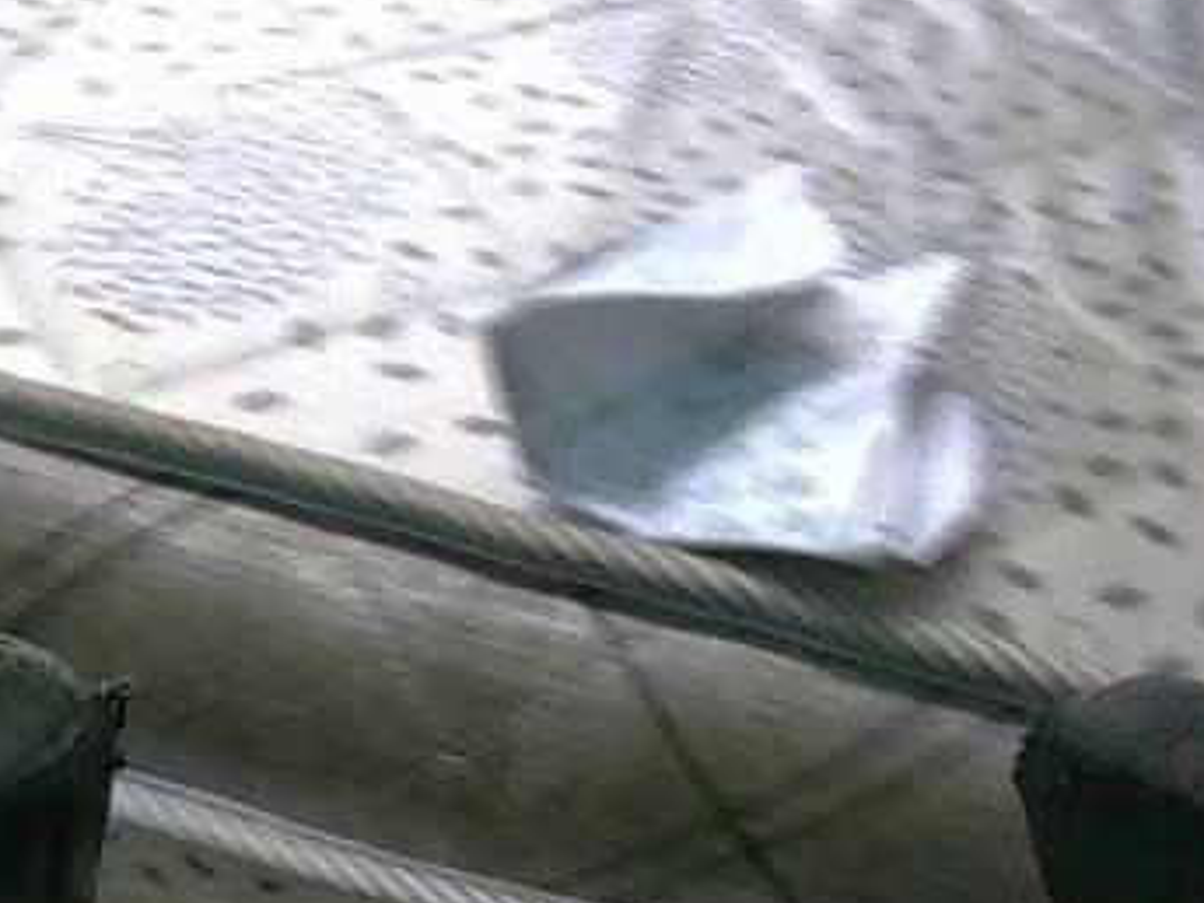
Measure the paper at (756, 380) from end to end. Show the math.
Physical size ≈ 7.7 cm
Opposite edges: (507, 412), (931, 358)
Apparent size = sqrt((931 - 507)^2 + (412 - 358)^2) = 427 px
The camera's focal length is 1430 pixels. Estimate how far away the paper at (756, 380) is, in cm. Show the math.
Depth = focal length * physical size / apparent size = 1430 * 7.7 / 427 = 25.8 cm
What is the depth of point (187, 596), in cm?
26.3
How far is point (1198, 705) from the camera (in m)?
0.089
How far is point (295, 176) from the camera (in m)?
0.324
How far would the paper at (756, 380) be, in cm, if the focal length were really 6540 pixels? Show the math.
Depth = focal length * physical size / apparent size = 6540 * 7.7 / 427 = 117.9 cm
